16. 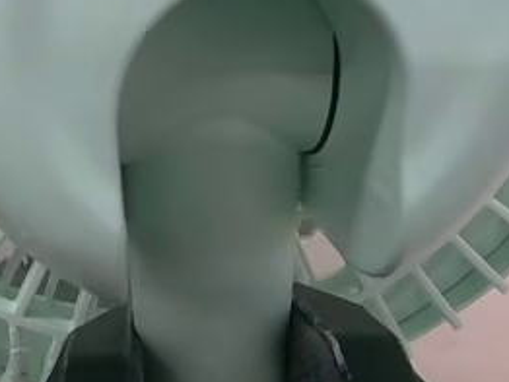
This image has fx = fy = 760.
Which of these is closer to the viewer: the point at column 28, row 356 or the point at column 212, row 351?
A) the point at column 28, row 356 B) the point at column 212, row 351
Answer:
B)
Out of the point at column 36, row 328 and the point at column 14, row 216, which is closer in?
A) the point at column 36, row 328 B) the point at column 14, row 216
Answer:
B)
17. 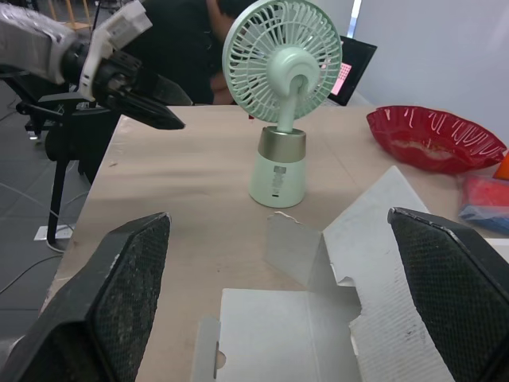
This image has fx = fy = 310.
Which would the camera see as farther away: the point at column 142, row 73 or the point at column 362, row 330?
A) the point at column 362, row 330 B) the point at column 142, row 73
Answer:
B)
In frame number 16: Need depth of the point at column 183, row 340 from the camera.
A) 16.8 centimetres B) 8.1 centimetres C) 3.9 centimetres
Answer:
B)
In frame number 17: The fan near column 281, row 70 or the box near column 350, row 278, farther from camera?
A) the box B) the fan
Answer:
B)
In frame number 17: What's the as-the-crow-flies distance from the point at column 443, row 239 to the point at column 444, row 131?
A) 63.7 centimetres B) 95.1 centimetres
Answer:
A)
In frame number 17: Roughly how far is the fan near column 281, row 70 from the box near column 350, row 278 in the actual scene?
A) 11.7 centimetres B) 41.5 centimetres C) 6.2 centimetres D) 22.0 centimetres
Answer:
D)
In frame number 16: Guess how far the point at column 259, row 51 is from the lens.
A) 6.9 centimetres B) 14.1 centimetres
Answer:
A)
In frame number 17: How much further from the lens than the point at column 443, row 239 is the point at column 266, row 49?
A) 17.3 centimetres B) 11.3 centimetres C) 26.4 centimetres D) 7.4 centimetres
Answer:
C)
